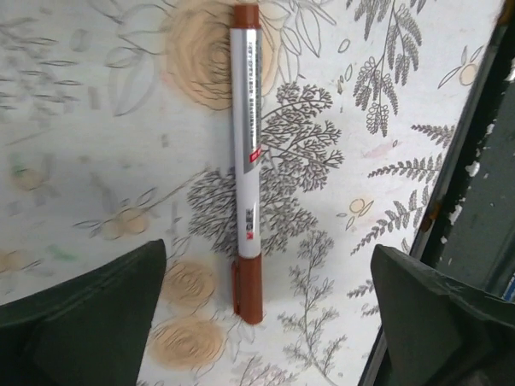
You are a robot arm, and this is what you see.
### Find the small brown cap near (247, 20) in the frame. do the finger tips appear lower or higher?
Lower.

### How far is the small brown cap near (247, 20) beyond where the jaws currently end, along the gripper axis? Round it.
0.05 m forward.

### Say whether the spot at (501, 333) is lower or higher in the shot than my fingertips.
Lower.

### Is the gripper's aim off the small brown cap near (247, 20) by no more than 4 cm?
no

